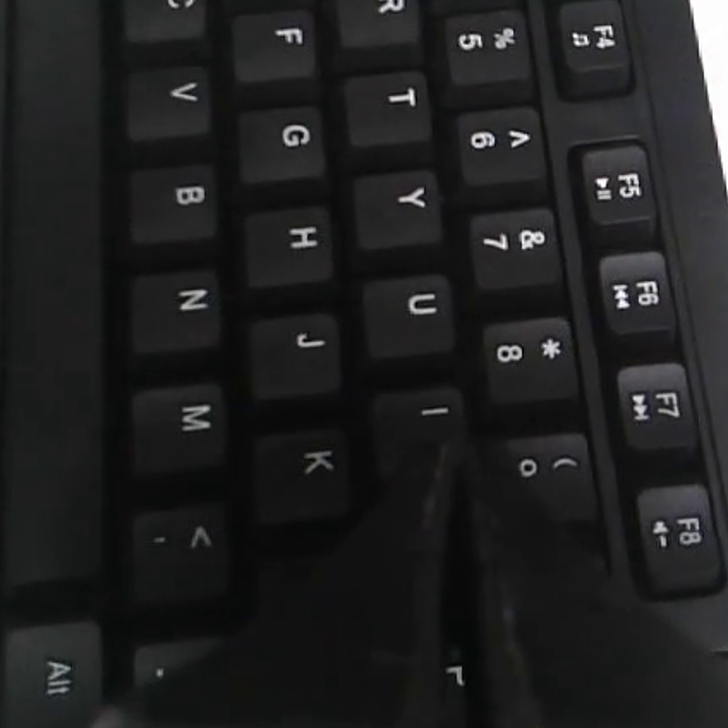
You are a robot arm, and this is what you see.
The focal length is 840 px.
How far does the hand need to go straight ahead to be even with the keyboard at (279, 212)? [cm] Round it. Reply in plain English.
Looking down the gripper's axis, the fingertips are behind the keyboard at (279, 212) by 4 cm.
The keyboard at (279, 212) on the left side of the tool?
Yes.
